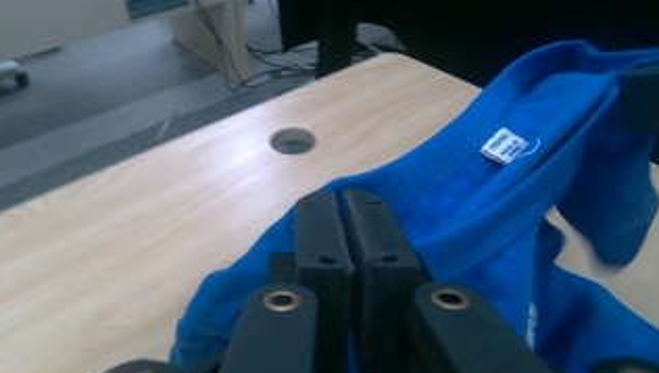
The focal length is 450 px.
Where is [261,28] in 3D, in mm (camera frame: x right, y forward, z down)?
(-301, 1992, -695)

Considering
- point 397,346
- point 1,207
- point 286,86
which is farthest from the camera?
point 286,86

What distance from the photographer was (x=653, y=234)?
1.328ft

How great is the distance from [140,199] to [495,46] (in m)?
1.096

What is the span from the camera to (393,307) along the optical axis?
7.8cm

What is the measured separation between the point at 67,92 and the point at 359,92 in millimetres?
1438

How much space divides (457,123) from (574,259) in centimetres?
26.8

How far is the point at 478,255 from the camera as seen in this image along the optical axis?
0.458ft

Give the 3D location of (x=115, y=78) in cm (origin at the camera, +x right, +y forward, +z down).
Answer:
(-81.6, 167.2, -41.4)

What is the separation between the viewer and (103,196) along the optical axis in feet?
1.335

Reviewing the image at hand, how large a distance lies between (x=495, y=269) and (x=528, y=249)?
0.65 inches

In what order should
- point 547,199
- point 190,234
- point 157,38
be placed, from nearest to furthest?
point 547,199 → point 190,234 → point 157,38

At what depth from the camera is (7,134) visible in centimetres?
138.8

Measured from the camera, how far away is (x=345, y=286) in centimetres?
7.9

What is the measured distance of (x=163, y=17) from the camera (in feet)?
4.539

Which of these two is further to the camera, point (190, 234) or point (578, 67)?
point (190, 234)

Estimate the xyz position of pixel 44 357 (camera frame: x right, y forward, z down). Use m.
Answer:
(-0.194, 0.287, 0.116)

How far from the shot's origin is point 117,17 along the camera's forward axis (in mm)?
1287

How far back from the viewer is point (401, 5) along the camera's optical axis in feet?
4.694

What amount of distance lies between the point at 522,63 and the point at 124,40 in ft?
6.700

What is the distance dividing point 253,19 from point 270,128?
1714mm

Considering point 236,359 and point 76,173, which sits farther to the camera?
point 76,173

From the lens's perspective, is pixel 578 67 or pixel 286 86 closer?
pixel 578 67
